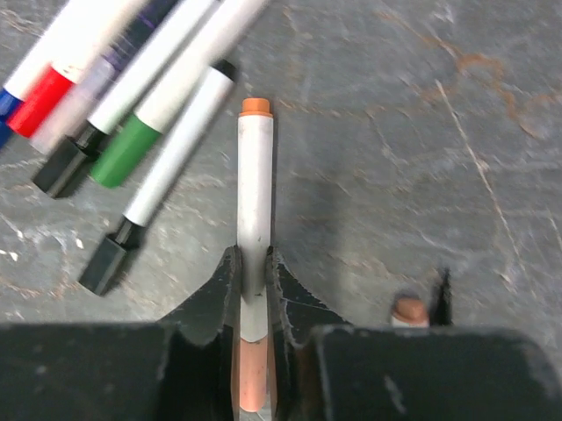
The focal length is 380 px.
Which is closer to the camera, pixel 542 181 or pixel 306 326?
pixel 306 326

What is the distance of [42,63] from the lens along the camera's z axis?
0.141m

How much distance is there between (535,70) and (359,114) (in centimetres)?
6.5

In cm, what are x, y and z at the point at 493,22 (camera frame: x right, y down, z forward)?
(7.8, -6.9, 14.2)

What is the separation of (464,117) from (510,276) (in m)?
0.064

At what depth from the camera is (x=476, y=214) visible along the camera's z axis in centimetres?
15.0

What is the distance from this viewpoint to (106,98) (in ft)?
0.462

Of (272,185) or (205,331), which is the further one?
(272,185)

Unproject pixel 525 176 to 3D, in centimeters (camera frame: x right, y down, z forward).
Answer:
(9.2, -1.3, 14.8)

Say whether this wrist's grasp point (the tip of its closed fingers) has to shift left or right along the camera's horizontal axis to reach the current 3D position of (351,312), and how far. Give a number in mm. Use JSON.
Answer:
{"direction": "right", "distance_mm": 39}

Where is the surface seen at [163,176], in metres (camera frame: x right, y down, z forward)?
(-0.046, -0.013, 0.148)

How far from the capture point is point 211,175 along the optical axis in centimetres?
15.2

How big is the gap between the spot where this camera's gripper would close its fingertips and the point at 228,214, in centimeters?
2.0

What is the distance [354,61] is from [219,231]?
84mm

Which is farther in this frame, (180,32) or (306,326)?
(180,32)

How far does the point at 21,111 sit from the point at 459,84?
0.553ft

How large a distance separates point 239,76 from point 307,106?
2.9 cm

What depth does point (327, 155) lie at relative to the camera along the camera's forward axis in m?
0.149

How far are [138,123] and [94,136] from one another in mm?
18

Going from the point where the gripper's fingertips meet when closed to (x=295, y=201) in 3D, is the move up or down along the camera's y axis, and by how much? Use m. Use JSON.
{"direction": "up", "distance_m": 0.021}

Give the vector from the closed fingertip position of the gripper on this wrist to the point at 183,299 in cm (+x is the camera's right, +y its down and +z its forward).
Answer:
(-3.1, 2.0, 0.9)

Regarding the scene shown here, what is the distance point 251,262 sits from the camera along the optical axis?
146 millimetres

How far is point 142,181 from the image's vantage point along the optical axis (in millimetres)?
153

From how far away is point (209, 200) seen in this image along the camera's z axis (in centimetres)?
15.3

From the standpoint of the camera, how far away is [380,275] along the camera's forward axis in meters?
0.153
